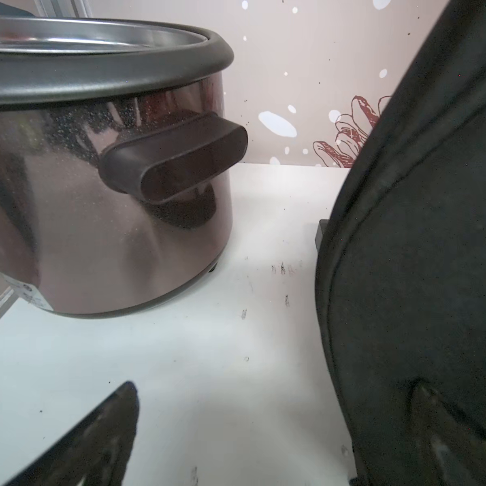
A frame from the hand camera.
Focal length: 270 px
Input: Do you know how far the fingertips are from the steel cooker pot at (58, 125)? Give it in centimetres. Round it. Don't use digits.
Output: Fourteen centimetres
